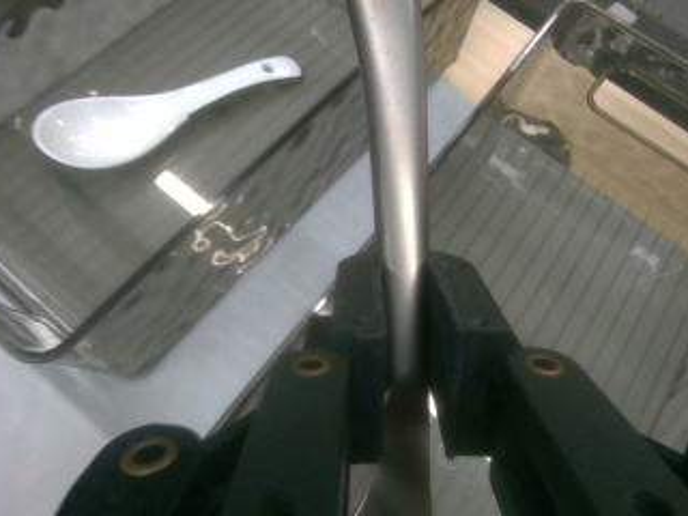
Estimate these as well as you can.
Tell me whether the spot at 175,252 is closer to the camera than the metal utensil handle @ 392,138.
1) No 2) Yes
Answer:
1)
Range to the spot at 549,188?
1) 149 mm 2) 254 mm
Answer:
2)
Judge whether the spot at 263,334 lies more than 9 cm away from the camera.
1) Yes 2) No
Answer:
1)
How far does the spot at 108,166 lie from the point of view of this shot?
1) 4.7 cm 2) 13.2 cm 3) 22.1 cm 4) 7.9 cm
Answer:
3)
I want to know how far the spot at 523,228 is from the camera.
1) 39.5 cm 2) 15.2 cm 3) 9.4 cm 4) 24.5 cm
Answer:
4)
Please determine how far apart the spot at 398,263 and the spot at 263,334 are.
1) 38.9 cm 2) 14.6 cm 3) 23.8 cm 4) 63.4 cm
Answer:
2)
